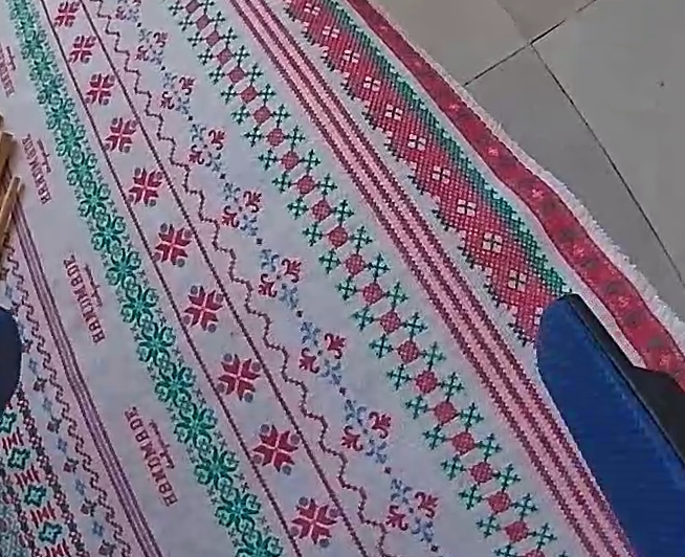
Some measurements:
Tell me the distance between the camera and the surface at (338, 335). Answer in m. Tell me briefly. It's 0.214 m away.
Find the distance between the surface at (189, 9) and the surface at (583, 143). Answer in m. Tell me briefly. My estimate is 0.314 m.
I want to know how far the surface at (472, 319) is from the camera. Answer in m. Tell me briefly. The surface at (472, 319) sits about 0.198 m away.
How far does the surface at (647, 546) sit from the surface at (338, 335), in m? Tell me briefly. 0.145 m
